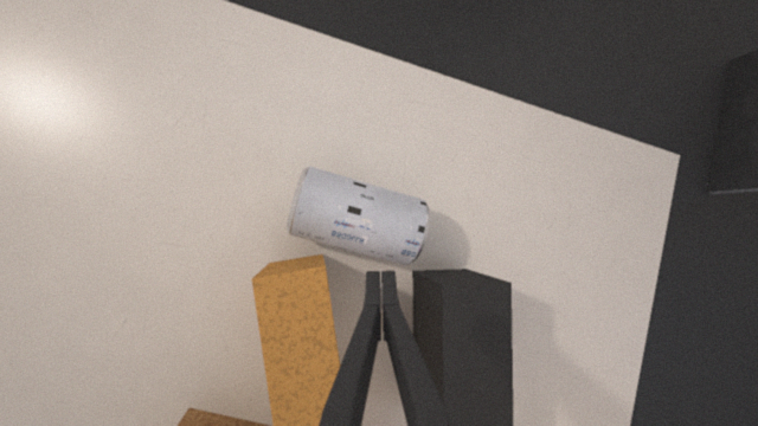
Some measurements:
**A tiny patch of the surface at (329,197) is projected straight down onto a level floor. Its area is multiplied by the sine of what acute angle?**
75 degrees

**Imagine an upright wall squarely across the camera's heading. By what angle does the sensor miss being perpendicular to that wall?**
11 degrees

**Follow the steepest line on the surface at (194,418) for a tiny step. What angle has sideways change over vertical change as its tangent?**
0 degrees

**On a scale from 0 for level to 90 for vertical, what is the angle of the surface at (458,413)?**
0 degrees

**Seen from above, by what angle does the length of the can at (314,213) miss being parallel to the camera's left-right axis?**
15 degrees

